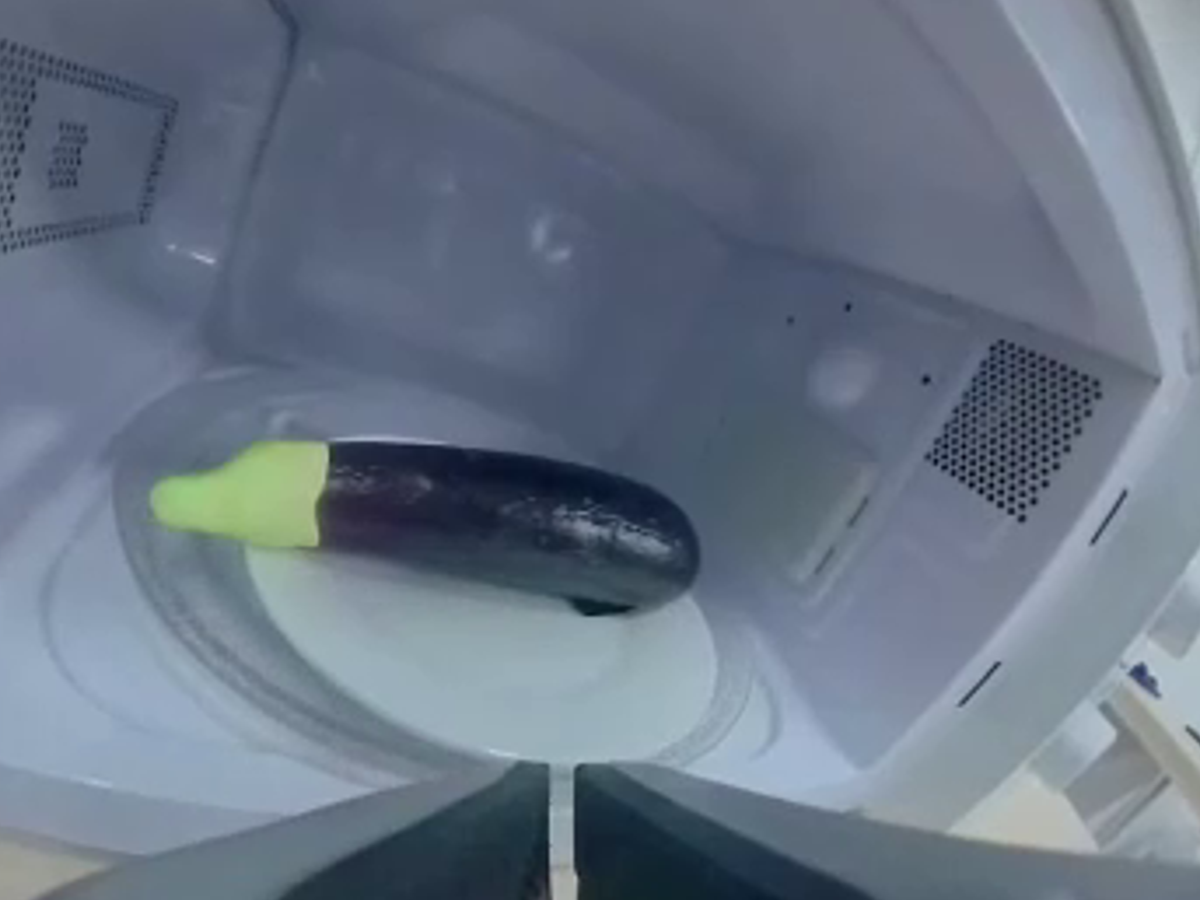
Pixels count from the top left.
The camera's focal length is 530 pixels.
Along its longest axis, the dark purple eggplant at (488, 516) measures 17 cm.
For the dark purple eggplant at (488, 516), the width is 4 cm.
The range from the camera to the dark purple eggplant at (488, 516) is 17 cm.
